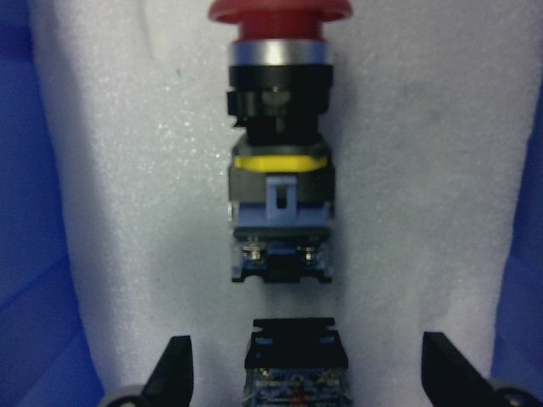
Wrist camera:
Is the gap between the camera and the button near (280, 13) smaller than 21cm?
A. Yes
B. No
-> A.
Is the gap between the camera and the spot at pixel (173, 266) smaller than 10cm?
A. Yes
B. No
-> B.
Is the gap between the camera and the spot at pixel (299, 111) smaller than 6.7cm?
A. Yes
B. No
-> B.
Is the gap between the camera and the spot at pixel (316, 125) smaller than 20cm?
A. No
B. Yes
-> B.
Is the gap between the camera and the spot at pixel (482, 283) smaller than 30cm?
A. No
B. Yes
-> B.
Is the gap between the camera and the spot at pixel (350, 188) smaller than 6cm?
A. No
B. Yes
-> A.
